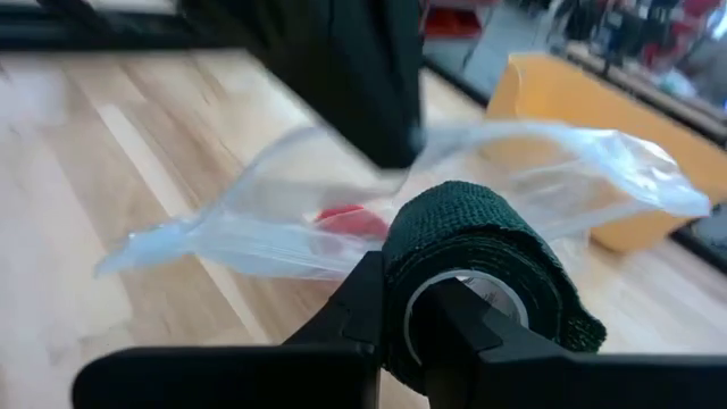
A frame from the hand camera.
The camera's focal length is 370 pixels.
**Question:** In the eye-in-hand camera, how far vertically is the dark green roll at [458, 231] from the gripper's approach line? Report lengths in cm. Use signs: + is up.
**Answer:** +2.0

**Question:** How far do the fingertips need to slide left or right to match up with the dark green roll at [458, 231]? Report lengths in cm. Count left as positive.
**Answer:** -1.1

